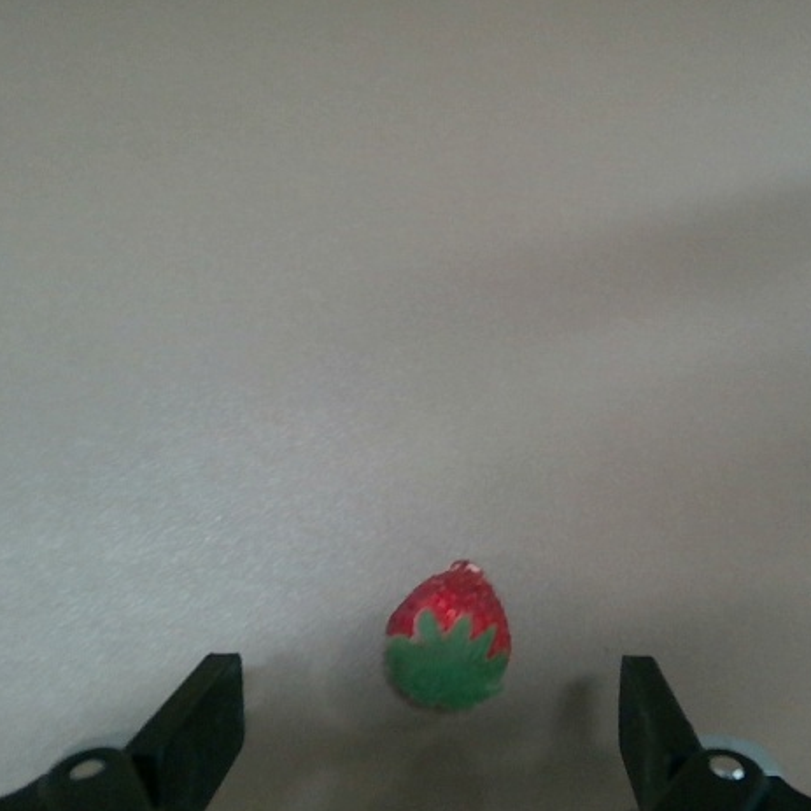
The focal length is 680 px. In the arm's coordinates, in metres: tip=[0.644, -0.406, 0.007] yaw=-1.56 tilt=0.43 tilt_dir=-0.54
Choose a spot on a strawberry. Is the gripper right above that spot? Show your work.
Strawberry: at (449, 638)
Spot straight below the gripper: (432, 674)
Error right in the image ≈ 0.003 m
Error up in the image ≈ 0.009 m
Image right, in the arm's axes = (cos(yaw), sin(yaw)) = (cos(-1.56), sin(-1.56)) = (0.011, -1.000)
Image up, in the arm's axes = (-sin(yaw), cos(yaw)) = (1.000, 0.011)
Move = error right × image right + error up × image up = 0.003 × (0.011, -1.000) + 0.009 × (1.000, 0.011) = (0.009, -0.003) m
New position = tip + move = (0.644, -0.406) + (0.009, -0.003) = (0.653, -0.409) m
Length of the move = √(0.009² + (-0.003)²) = 0.009 m
Lined up (within 0.02 m)? 0.009 < 0.02, so yes
